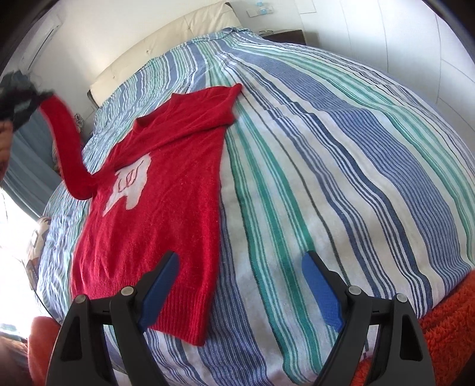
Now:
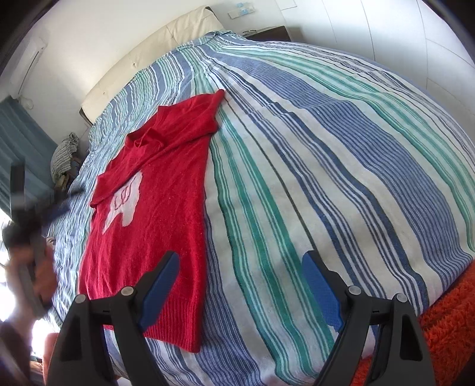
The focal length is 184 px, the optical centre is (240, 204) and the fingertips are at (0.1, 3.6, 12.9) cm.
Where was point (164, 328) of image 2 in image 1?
[166, 319]
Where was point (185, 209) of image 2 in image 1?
[198, 195]
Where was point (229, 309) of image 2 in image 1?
[240, 301]
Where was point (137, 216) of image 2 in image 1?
[143, 200]
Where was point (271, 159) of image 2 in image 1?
[291, 155]
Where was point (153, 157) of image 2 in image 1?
[163, 143]
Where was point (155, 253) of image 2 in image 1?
[162, 239]
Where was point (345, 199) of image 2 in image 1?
[361, 200]
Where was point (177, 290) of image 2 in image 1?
[184, 280]
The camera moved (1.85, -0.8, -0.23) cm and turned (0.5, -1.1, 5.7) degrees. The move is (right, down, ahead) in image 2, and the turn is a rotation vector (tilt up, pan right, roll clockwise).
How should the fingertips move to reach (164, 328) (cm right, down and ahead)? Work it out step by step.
In image 1: (166, 319)
Lens distortion: too large to triangulate
Depth ≈ 13.0 cm
Right of the camera ≈ -7.0 cm
Down from the camera ≈ 11.4 cm
Offset = (right, down, depth) - fingertips = (-7.0, 11.4, 13.0) - (0.1, 3.6, 12.9) = (-7.1, 7.8, 0.1) cm
Between the fingers? no
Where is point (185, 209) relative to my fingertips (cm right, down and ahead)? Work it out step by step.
In image 1: (198, 195)
Lens distortion: too large to triangulate
Depth ≈ 18.5 cm
Right of the camera ≈ -5.7 cm
Down from the camera ≈ 0.5 cm
Offset = (right, down, depth) - fingertips = (-5.7, 0.5, 18.5) - (0.1, 3.6, 12.9) = (-5.8, -3.1, 5.6) cm
Between the fingers? no
